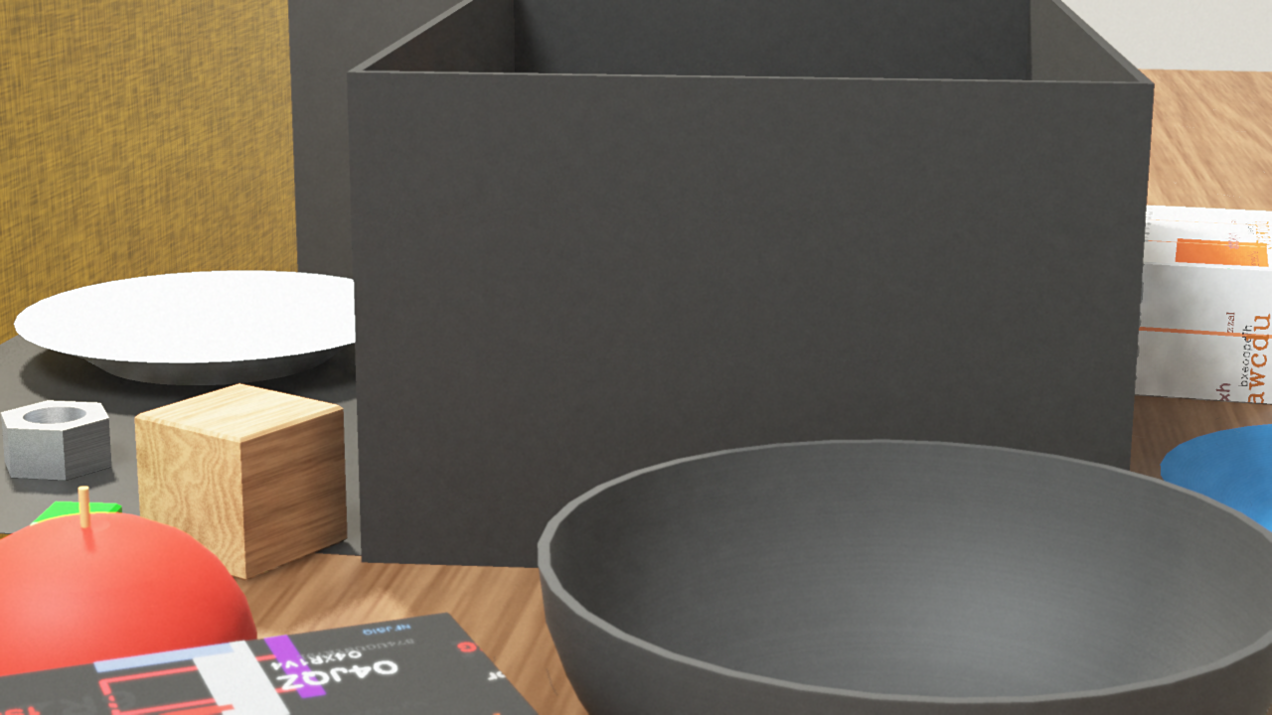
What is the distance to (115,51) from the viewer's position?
174.1cm

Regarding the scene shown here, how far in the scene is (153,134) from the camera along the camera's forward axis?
72.12 inches

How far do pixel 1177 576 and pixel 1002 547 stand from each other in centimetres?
5.6

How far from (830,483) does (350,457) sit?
0.283 meters

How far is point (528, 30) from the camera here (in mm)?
1082

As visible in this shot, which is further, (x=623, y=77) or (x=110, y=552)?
(x=623, y=77)

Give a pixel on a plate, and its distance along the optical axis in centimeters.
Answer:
(199, 326), 106.5 centimeters

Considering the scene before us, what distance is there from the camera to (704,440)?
73.6 cm

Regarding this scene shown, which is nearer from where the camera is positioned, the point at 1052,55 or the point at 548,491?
the point at 548,491

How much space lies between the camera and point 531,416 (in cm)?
73.8

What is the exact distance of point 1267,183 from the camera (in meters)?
1.483

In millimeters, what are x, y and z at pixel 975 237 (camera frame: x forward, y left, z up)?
(711, -110, 39)

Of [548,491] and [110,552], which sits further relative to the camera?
[548,491]

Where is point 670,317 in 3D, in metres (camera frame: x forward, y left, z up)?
(0.726, -0.011, 0.013)

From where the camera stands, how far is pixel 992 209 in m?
0.708

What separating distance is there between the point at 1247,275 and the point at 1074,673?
1.235 feet

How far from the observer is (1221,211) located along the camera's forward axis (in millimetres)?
1065

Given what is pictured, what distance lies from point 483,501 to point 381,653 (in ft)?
0.850
